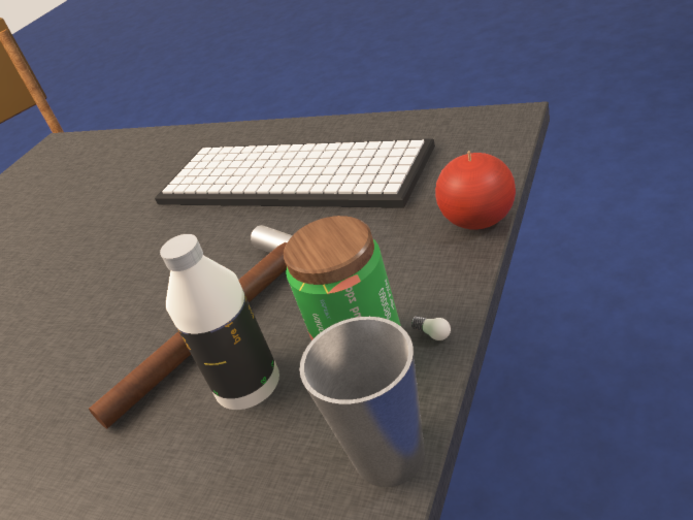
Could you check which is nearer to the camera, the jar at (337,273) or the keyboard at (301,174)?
The jar
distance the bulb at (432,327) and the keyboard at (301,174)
33.9 cm
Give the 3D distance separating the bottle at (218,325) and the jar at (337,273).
10.6 cm
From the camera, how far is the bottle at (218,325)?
52.6 cm
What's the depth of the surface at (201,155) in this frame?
96.1 cm
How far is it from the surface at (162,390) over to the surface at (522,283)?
122.9 cm
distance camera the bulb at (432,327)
58.0 cm
